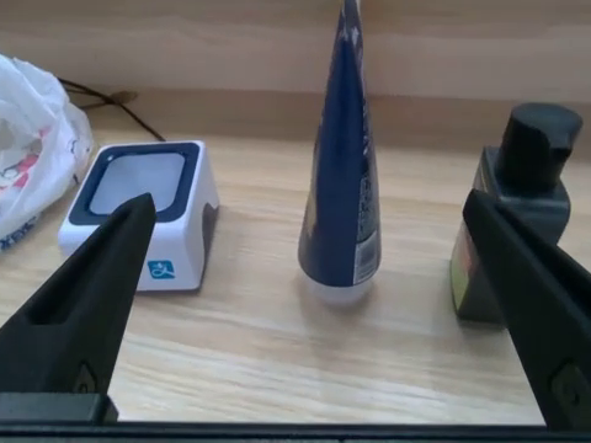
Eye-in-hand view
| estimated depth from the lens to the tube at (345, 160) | 0.193 m |
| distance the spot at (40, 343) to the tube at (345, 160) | 0.151 m |
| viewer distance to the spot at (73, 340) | 0.071 m |
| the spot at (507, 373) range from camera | 0.248 m |
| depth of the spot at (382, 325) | 0.276 m |
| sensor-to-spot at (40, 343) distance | 0.068 m |
